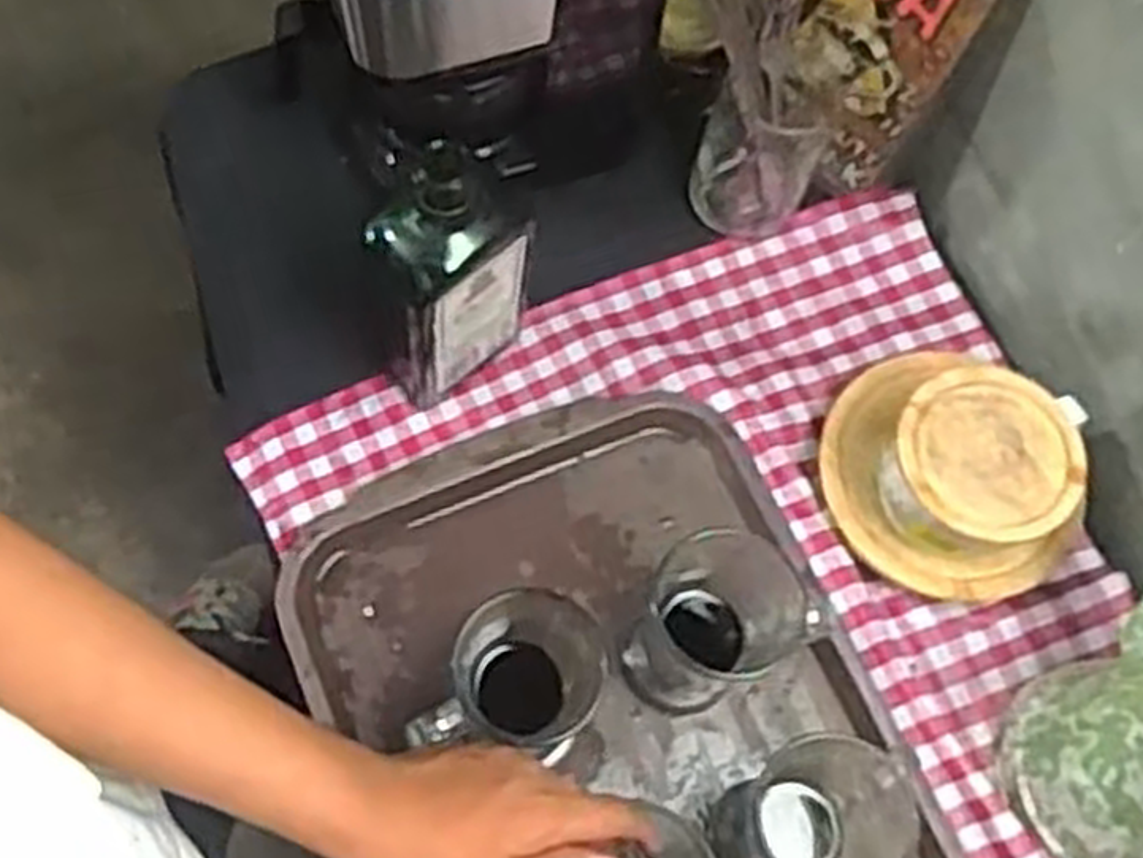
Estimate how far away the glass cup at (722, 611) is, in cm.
72.2
